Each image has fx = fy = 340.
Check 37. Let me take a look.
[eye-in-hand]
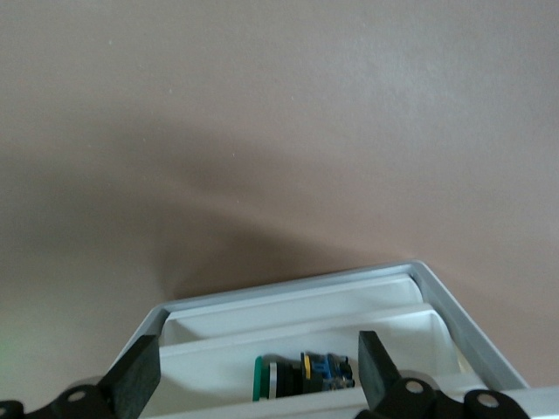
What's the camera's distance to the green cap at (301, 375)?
approximately 25.7 cm
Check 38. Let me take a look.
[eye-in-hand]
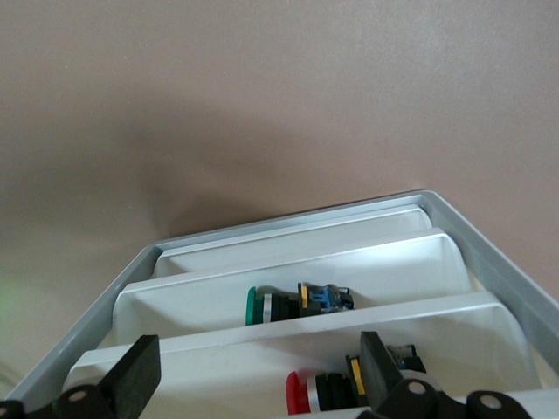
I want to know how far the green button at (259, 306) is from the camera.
approximately 24.1 cm
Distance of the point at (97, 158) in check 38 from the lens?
approximately 32.3 cm
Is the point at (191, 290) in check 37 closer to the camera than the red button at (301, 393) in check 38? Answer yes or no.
no
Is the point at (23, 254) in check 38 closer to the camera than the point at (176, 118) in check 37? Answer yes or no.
no
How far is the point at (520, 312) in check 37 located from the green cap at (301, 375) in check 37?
approximately 24.9 cm
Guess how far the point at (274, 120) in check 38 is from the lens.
approximately 29.6 cm
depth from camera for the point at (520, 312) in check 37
approximately 34.7 cm
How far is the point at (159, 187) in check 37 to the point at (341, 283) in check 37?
approximately 20.2 cm
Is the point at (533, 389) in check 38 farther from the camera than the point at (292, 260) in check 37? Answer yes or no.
no
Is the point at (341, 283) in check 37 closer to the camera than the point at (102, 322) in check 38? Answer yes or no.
no
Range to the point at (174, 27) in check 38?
approximately 27.3 cm
